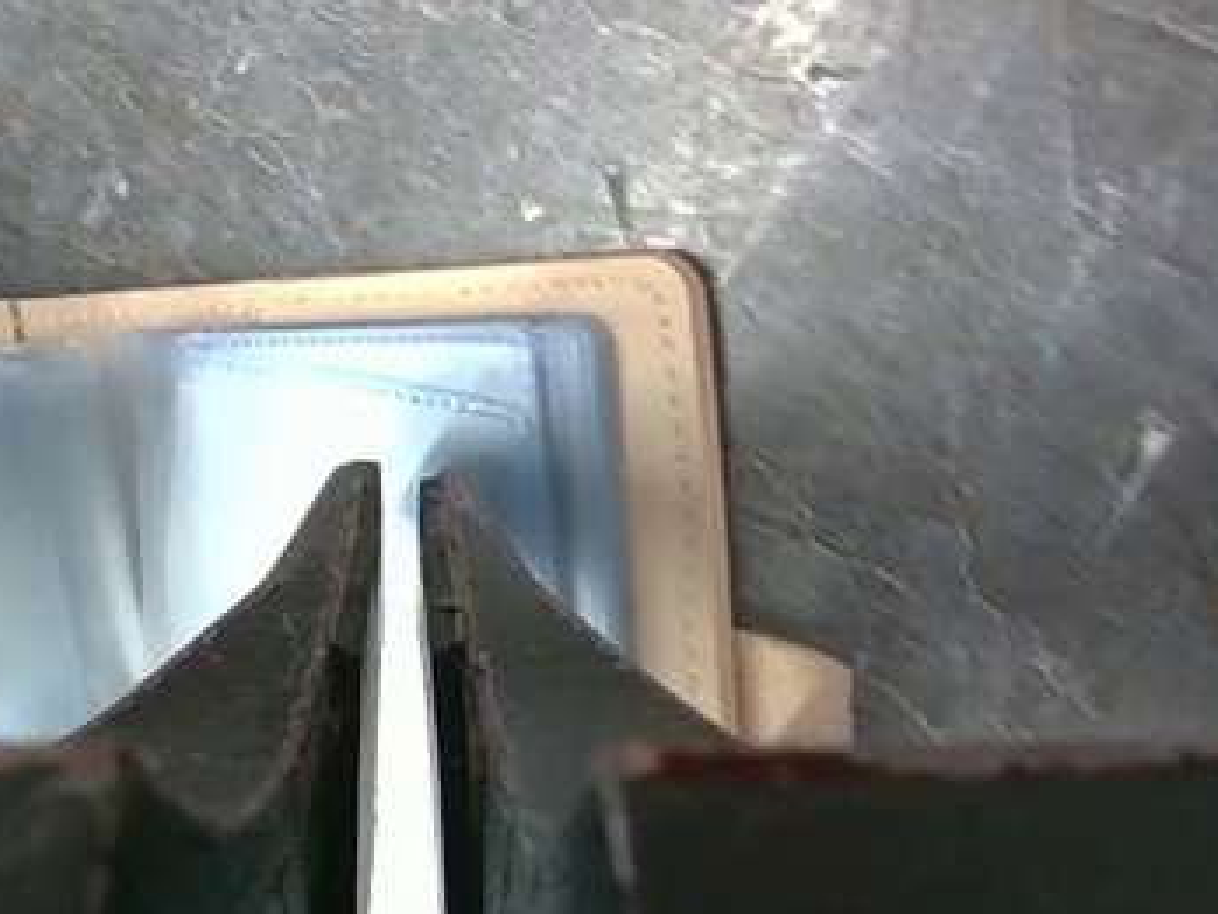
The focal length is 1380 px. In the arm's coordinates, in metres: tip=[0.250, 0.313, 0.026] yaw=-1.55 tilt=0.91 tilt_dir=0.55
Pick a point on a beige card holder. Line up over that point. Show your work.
Beige card holder: pixel (761, 684)
Going straight down, the gripper lands at: (471, 470)
Gap right in the image ≈ 0.037 m
Gap up in the image ≈ -0.019 m
Image right, in the arm's axes = (cos(yaw), sin(yaw)) = (cos(-1.55), sin(-1.55)) = (0.021, -1.000)
Image up, in the arm's axes = (-sin(yaw), cos(yaw)) = (1.000, 0.021)
Move = gap right × image right + gap up × image up = 0.037 × (0.021, -1.000) + (-0.019) × (1.000, 0.021) = (-0.018, -0.037) m
Target = tip + move = (0.250, 0.313) + (-0.018, -0.037) = (0.232, 0.276) m
Length of the move = √((-0.018)² + (-0.037)²) = 0.041 m
Lined up before the move (within 0.02 m)? 0.041 ≥ 0.02, so no
